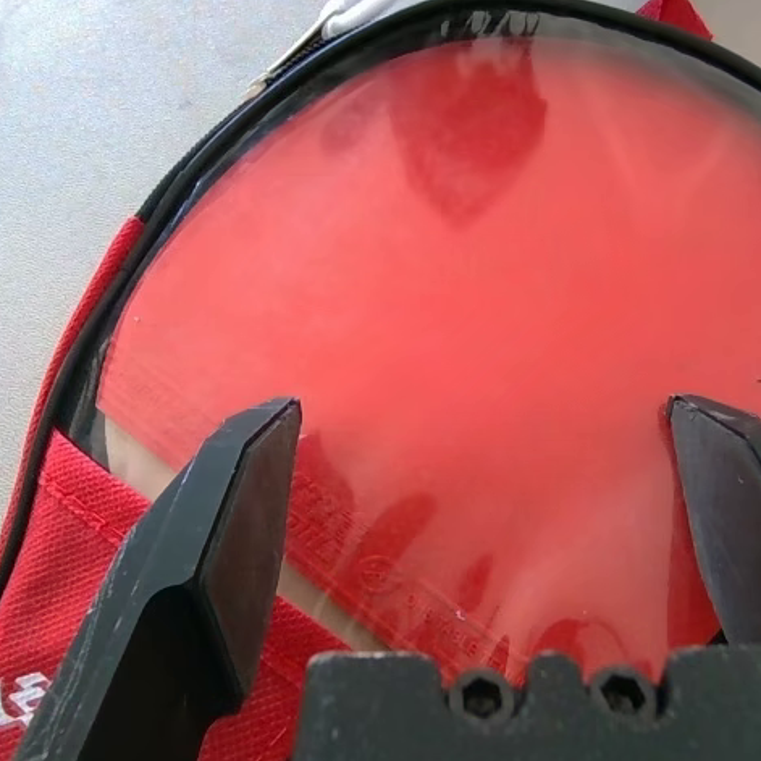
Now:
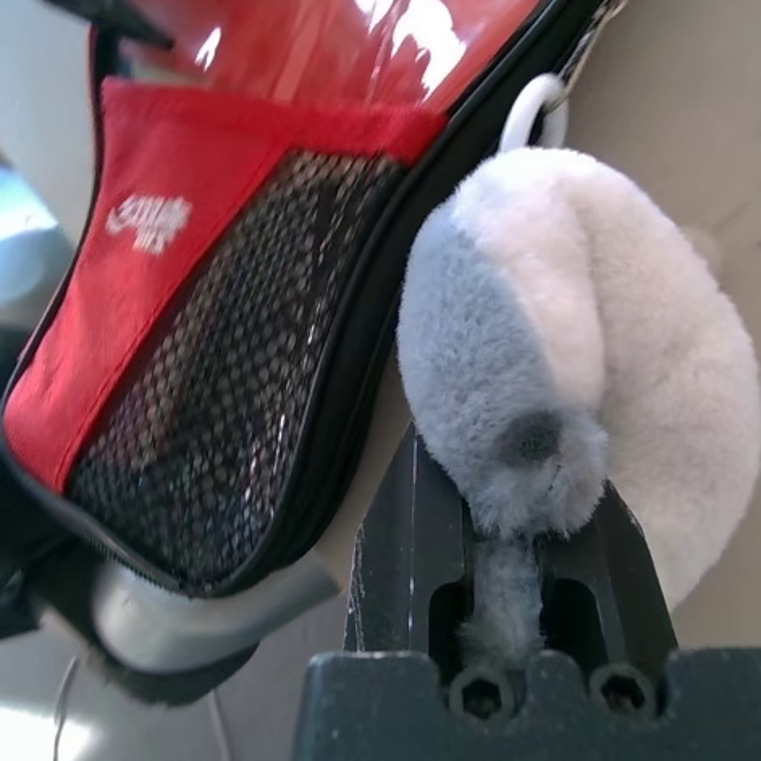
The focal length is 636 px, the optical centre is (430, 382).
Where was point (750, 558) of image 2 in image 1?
out of view
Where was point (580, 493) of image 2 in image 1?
out of view
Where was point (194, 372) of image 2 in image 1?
out of view
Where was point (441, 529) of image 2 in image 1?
on the gripper
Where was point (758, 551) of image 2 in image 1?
out of view
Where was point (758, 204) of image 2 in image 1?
out of view
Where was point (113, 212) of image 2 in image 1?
[8, 679]
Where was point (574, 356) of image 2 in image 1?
out of view
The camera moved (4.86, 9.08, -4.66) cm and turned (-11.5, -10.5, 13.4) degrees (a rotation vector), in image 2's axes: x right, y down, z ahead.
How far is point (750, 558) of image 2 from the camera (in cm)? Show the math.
Match in image 1: out of view, so can't triangulate
Depth by eye ≈ 12.8 cm
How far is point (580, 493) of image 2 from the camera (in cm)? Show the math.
Match in image 1: out of view, so can't triangulate
Depth by eye ≈ 8.4 cm
